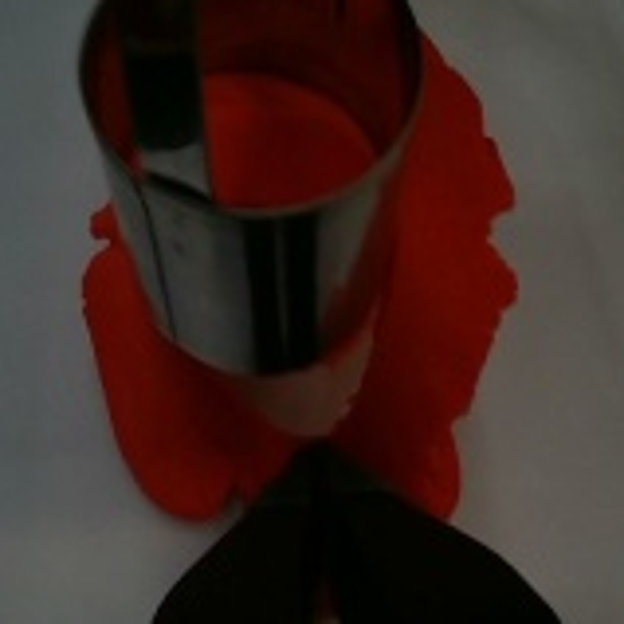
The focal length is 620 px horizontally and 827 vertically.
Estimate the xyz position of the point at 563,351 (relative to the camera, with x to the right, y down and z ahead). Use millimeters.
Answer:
(75, 9, 185)

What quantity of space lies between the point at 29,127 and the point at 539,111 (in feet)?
0.533

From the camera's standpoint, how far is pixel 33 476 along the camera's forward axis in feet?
0.440

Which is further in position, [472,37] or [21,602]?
[472,37]

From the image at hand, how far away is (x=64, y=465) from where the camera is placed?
0.137 metres

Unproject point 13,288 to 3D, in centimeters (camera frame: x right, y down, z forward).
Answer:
(-7.2, -0.4, 14.8)

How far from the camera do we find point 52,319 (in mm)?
148

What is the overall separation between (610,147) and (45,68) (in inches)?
7.26

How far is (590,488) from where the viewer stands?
17.2 cm

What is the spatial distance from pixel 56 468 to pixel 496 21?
7.31 inches

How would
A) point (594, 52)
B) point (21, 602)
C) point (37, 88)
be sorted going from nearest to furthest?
point (21, 602) → point (37, 88) → point (594, 52)

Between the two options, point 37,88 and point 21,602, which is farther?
point 37,88

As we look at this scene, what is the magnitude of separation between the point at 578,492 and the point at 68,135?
0.517 feet

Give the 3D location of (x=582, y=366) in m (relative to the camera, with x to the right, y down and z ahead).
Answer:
(0.081, 0.013, 0.185)

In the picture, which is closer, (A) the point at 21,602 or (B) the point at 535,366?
(A) the point at 21,602

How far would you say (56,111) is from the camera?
16.8 centimetres

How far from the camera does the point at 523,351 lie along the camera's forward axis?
0.181m

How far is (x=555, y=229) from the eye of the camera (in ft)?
0.661

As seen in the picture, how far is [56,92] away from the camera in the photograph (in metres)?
0.170

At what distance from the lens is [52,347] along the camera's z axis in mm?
146

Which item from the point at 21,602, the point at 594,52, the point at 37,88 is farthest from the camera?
the point at 594,52

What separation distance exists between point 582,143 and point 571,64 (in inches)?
1.04
